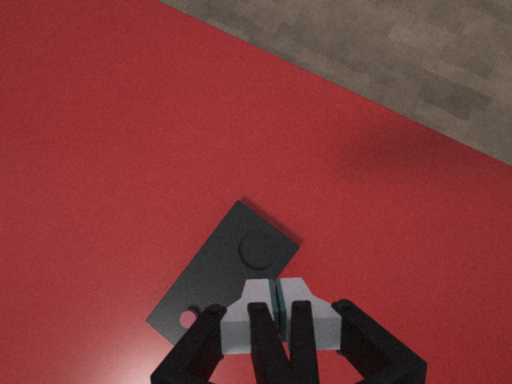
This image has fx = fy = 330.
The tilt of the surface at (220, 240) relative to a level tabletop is 0 deg.
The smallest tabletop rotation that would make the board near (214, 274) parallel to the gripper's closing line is 51 deg.
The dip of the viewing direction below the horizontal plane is 81 deg.
